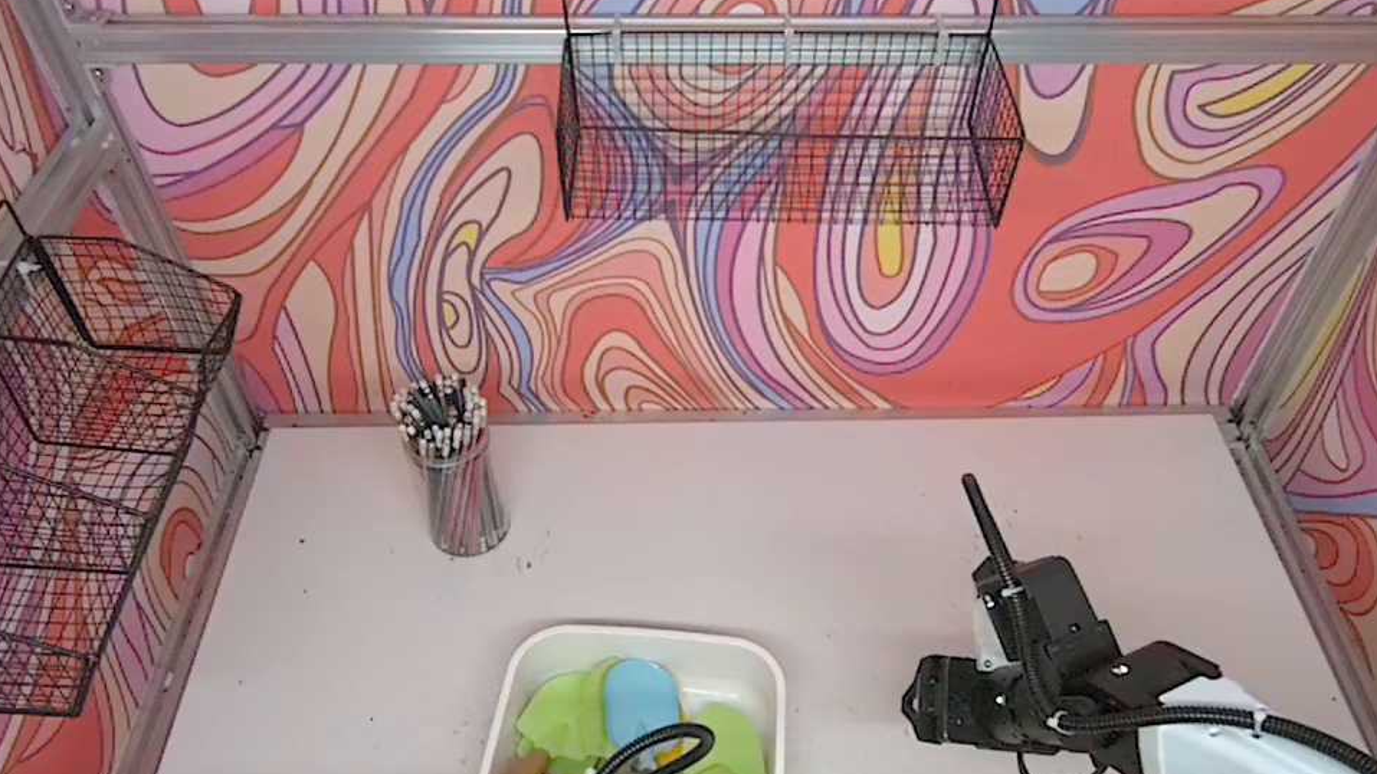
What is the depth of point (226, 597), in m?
1.077
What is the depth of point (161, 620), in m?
1.087
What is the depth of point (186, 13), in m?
0.903
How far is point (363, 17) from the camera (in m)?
0.908
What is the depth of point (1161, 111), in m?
0.992
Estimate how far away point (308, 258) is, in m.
1.095
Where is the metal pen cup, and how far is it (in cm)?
(442, 419), 97.3 cm
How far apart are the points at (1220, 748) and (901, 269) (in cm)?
68.2
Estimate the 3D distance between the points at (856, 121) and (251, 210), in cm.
60.3
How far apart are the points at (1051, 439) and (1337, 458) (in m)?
0.292
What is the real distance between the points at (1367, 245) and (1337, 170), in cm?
8.4
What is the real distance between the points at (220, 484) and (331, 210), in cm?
36.4
